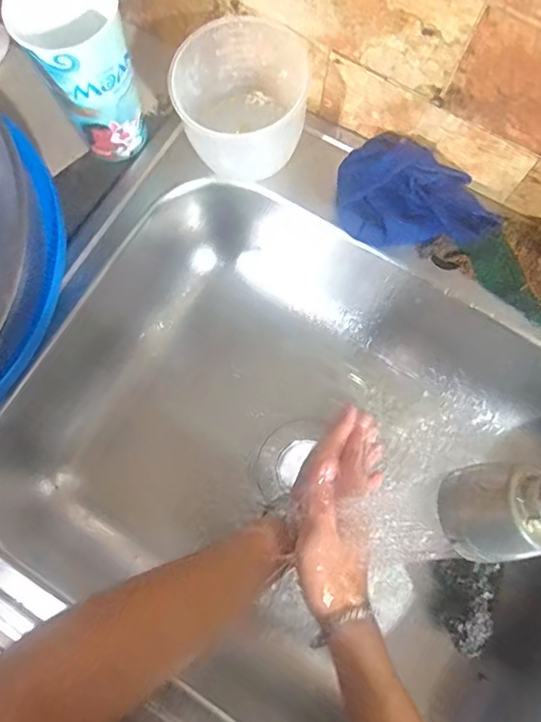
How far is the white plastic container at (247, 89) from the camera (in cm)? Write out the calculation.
Edges: (239, 16), (239, 182)
Physical size ~ 16.3 cm
Apparent size = 182 - 16 = 166 px
Focal length ~ 520 px
Distance = focal length * physical size / apparent size = 520 * 16.3 / 166 = 51.1 cm
